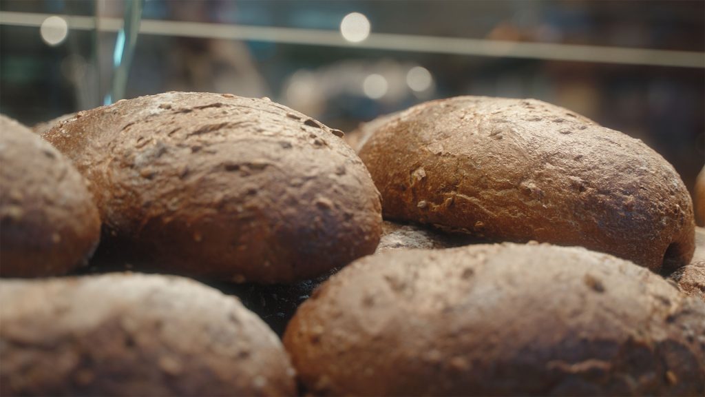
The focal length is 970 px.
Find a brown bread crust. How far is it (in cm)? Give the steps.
Pixel: (225, 186)
Opposite edges: (45, 135), (380, 225)
Apparent span = √((380 - 45)² + (225 - 135)²) = 347 px
Actual span ≈ 16.0 cm
Distance from the camera = focal length · actual span / apparent span = 970 · 16.0 / 347 = 44.7 cm
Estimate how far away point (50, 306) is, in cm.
36.9
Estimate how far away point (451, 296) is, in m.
0.401
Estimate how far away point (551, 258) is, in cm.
42.3
